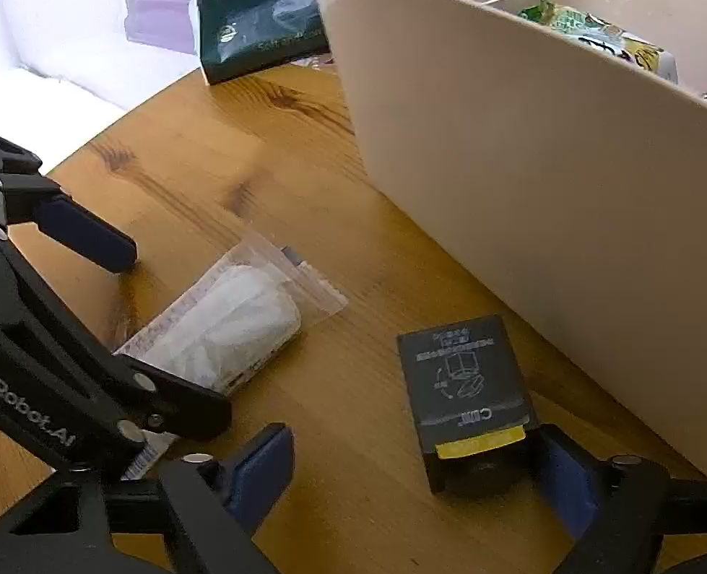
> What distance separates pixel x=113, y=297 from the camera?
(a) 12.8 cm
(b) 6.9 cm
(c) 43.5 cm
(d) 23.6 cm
d
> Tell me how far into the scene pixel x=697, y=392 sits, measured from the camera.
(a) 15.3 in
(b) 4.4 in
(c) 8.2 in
b
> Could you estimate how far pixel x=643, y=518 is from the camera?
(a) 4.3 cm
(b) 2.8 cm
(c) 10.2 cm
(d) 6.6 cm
d
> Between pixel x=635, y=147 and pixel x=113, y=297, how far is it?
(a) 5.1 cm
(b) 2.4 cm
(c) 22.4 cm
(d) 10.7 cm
c
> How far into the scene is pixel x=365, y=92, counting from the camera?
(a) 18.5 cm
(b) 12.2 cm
a
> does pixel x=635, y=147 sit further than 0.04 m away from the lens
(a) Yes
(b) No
a
